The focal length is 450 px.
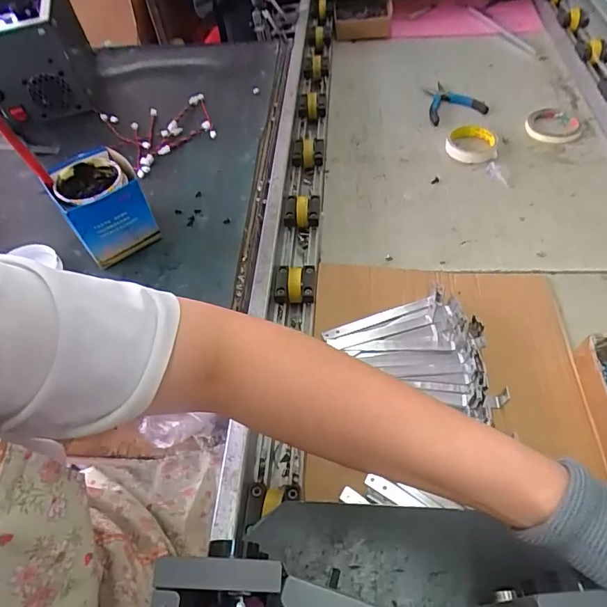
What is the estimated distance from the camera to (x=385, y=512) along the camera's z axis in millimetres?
402

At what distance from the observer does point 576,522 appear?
0.232m

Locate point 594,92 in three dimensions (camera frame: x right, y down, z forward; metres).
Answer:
(0.569, -0.413, 0.885)

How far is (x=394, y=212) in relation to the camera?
0.729 metres

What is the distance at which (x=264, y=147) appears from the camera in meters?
0.730

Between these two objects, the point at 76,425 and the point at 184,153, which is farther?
the point at 184,153

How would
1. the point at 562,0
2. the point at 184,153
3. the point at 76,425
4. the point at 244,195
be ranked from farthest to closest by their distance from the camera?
1. the point at 562,0
2. the point at 184,153
3. the point at 244,195
4. the point at 76,425

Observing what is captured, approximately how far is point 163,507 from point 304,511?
0.183 m

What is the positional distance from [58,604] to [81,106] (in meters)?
0.781

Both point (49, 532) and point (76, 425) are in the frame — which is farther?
point (76, 425)

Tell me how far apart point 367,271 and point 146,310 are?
396 millimetres

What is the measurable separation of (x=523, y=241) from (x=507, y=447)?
1.653 feet

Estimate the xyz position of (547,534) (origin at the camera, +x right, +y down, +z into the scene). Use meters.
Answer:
(0.129, 0.122, 0.239)

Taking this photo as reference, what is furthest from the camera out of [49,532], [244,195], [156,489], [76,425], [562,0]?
[562,0]

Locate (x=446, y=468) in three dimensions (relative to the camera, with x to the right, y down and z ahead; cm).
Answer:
(8.3, 9.6, 26.4)

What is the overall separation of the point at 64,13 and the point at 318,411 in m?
0.945

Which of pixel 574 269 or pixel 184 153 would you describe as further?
pixel 184 153

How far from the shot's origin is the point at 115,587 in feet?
1.258

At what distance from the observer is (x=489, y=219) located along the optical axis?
2.308 ft

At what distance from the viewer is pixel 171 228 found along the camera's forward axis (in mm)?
633

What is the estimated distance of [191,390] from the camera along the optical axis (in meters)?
0.321

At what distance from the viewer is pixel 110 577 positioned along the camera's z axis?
38.8cm

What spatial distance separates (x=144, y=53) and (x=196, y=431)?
0.738 m
